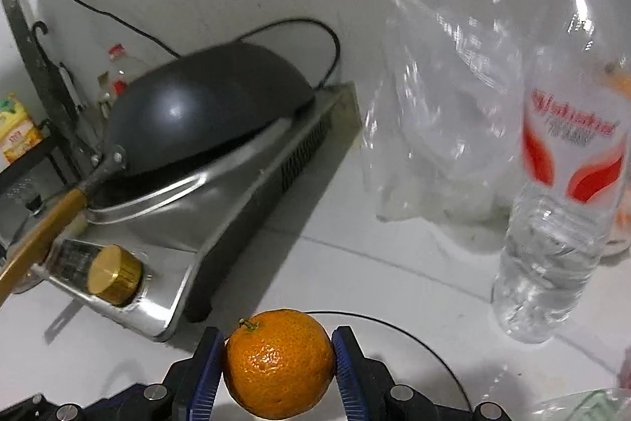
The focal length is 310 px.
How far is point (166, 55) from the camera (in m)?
0.521
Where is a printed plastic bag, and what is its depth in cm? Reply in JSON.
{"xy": [446, 104], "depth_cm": 16.0}
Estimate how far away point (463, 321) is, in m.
0.177
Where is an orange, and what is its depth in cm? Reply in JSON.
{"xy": [280, 355], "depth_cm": 9.6}
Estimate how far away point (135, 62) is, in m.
0.463
